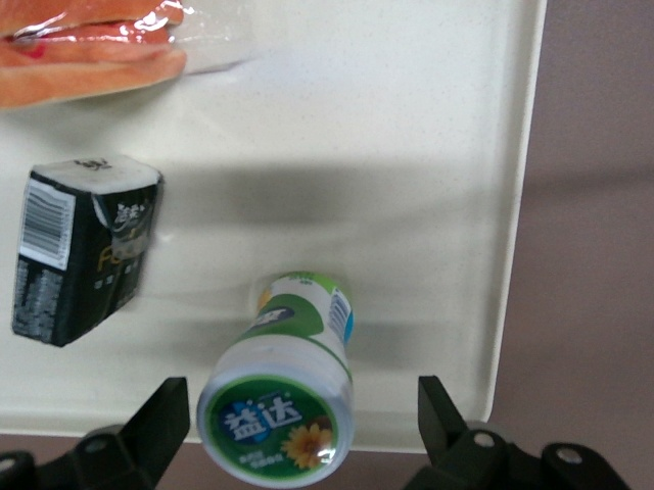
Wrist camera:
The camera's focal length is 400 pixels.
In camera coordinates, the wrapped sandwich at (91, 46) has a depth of 0.13m.
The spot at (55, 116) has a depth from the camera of 0.19m.
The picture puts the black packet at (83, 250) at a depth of 0.15m.
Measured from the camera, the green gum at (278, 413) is 0.13m away.
